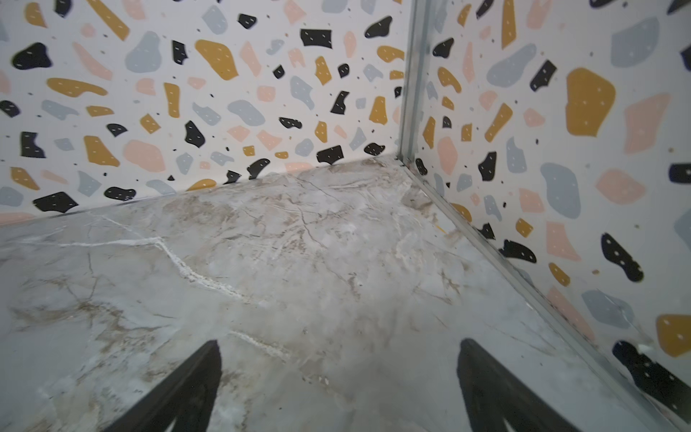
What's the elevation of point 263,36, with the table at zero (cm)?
20.2
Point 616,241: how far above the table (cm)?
5.5
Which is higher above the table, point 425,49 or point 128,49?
point 128,49
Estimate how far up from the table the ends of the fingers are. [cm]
12.9
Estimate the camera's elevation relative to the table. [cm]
22.7
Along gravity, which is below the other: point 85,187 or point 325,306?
point 325,306
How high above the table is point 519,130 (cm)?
10.6
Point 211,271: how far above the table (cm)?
0.0
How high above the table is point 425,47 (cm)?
17.1
